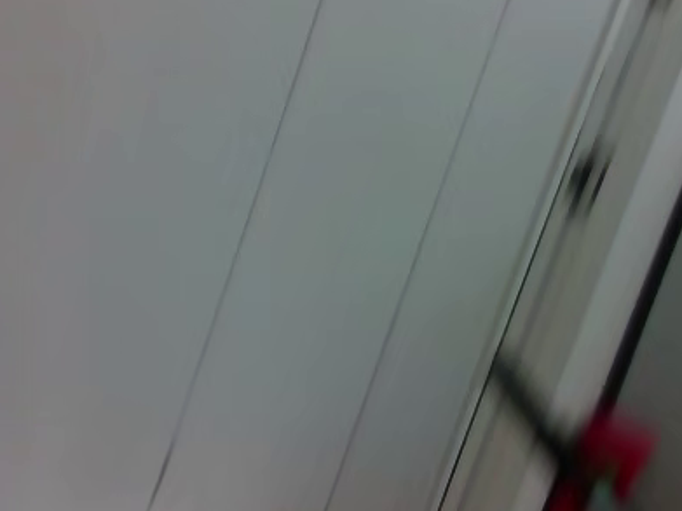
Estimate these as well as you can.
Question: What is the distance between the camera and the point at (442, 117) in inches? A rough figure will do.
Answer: 40

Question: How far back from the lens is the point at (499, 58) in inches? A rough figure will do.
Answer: 44

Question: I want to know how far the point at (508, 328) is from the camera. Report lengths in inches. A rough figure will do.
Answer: 61

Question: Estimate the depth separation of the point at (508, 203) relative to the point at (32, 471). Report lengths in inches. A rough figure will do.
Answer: 27

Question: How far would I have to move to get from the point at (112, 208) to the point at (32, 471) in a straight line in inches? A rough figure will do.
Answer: 6

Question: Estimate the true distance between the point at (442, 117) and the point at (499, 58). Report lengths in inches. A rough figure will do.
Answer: 5

